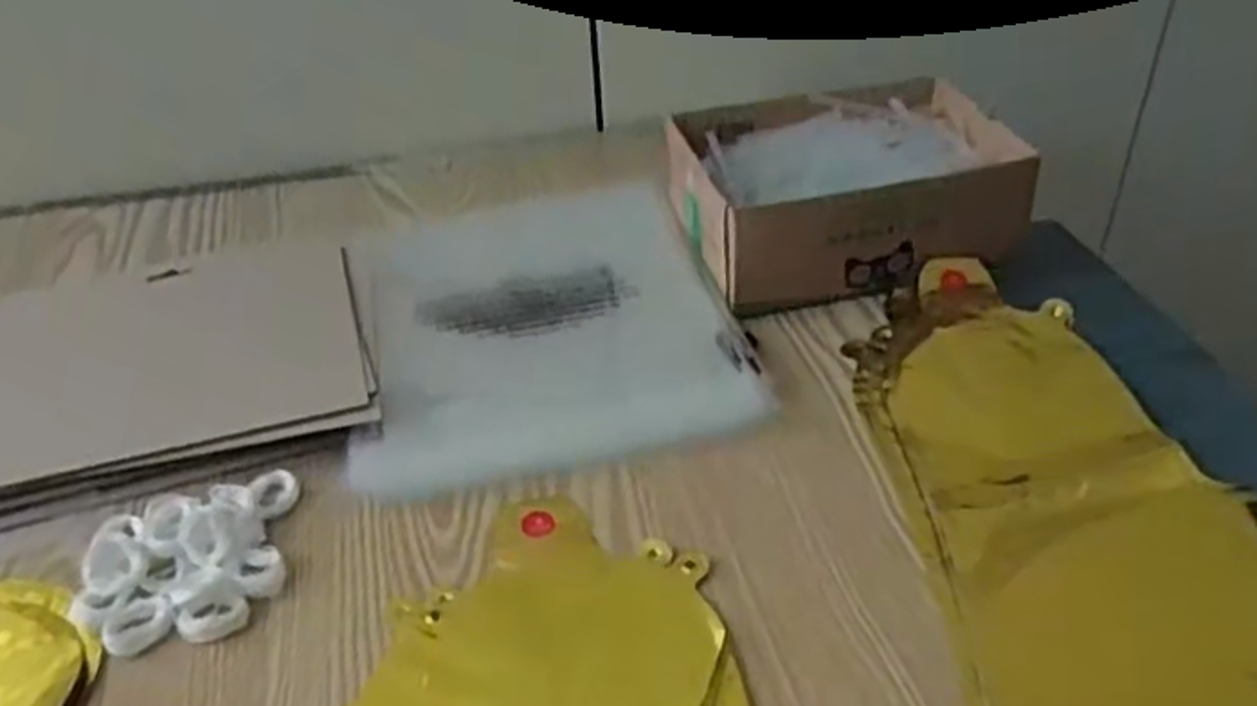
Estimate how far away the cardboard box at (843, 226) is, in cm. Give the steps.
Edge pixels: (677, 217), (1041, 160)
True span ≈ 21.9 cm
Span in the image = √((1041 − 677)² + (217 − 160)²) = 368 px
Focal length ≈ 1050 px
Distance = focal length × true span / span in the image = 1050 × 21.9 / 368 = 62.5 cm
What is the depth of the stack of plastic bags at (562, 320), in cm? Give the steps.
Edge pixels: (347, 456), (763, 370)
True span ≈ 24.4 cm
Span in the image = √((763 − 347)² + (456 − 370)²) = 425 px
Distance = focal length × true span / span in the image = 1050 × 24.4 / 425 = 60.3 cm
